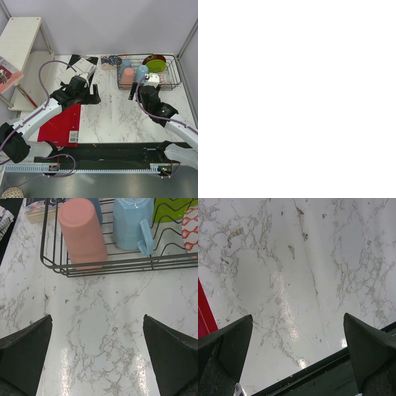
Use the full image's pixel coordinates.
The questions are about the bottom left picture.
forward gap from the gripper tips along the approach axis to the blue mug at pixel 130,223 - 0.21 m
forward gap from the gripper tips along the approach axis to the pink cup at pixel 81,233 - 0.17 m
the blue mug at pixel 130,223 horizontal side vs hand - Right
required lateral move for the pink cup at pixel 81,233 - Left
